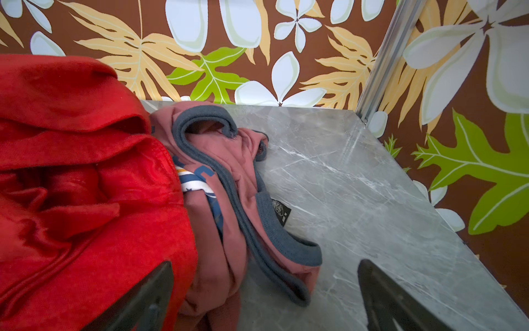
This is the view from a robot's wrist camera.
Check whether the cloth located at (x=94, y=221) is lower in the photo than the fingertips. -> No.
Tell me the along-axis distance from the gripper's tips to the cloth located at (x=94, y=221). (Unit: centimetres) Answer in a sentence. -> Looking down the gripper's axis, the fingertips are behind the cloth located at (x=94, y=221) by 1.7 cm.
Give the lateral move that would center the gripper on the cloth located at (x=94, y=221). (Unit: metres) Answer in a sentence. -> The horizontal offset in the image from the tool tip to the cloth located at (x=94, y=221) is 0.091 m to the left.
